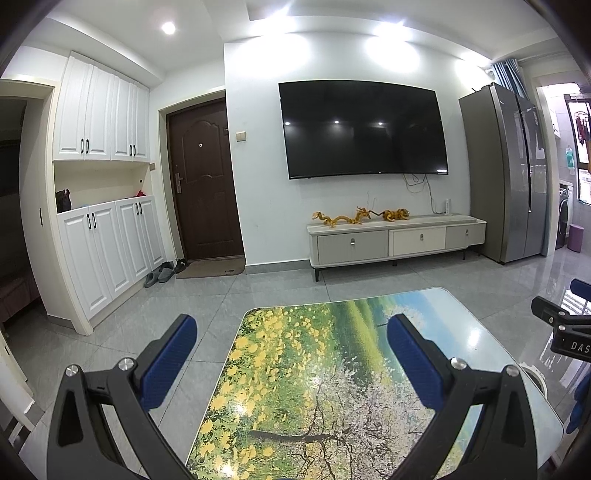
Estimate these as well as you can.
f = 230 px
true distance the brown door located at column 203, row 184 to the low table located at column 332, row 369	257 cm
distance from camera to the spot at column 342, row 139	171 cm
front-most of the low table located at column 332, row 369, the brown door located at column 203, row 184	the low table
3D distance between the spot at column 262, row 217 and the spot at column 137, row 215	134 cm
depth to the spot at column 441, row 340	37 cm
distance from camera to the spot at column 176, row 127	225 cm
